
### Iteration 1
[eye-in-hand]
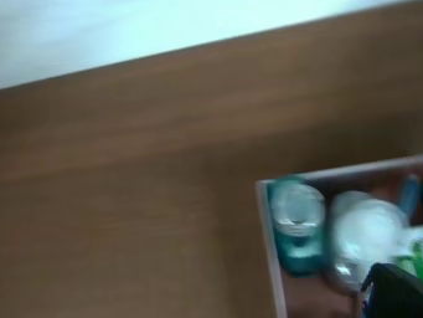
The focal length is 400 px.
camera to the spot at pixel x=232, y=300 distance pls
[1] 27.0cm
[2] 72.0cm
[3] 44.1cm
3
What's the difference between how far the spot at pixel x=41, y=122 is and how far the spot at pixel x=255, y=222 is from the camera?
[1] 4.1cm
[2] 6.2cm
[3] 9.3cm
3
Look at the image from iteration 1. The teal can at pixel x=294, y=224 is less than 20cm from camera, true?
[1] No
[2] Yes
1
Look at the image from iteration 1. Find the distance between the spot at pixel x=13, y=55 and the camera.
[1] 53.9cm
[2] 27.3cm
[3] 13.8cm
1

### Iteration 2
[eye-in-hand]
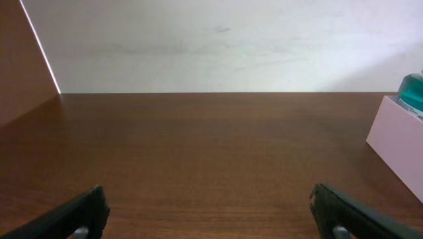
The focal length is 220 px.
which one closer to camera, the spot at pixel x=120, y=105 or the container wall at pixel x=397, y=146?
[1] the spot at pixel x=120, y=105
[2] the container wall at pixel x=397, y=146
2
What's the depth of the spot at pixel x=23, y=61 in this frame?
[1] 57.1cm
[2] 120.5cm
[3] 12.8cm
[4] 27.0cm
1
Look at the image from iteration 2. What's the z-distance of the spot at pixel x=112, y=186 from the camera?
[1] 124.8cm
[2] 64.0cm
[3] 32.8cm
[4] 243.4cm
3
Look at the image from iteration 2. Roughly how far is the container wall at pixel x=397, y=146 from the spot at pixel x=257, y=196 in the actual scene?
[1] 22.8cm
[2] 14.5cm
1
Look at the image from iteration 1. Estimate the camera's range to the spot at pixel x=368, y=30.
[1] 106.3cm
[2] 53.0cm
2
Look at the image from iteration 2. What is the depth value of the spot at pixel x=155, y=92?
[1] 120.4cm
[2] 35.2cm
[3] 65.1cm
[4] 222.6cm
3
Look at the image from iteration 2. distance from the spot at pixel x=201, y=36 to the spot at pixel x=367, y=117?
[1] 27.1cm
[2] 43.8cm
2
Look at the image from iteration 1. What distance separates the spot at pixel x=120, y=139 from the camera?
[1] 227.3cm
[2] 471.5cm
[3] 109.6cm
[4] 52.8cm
4
